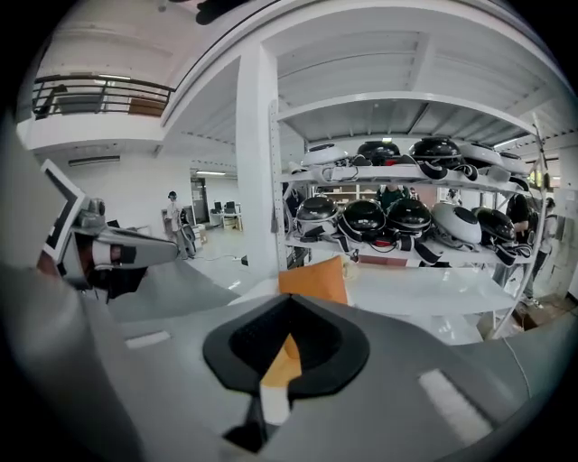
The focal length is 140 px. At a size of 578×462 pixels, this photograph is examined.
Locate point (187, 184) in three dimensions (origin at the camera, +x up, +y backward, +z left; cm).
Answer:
(129.5, -340.4, 305.3)

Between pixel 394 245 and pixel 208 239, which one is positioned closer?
pixel 394 245

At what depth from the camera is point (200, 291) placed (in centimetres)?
146.4

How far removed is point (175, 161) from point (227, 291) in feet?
12.913

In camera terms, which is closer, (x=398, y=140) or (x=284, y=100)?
(x=398, y=140)

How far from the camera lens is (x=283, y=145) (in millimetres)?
3514

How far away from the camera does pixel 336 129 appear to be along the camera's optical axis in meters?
0.943

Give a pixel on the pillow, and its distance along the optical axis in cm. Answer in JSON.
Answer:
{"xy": [313, 281], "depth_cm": 64.8}

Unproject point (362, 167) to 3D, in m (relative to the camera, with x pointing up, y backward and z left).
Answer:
(0.299, -0.594, -0.356)

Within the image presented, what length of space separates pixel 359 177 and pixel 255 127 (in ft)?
2.269

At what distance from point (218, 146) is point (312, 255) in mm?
3640

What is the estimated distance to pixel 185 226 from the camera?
10.341ft

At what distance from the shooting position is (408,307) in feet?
2.042

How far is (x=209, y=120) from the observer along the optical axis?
191.7 centimetres

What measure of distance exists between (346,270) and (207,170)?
5429 mm

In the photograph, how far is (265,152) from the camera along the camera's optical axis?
31.68 inches

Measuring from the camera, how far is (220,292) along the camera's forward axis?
1435 mm

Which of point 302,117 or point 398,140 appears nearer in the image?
point 302,117
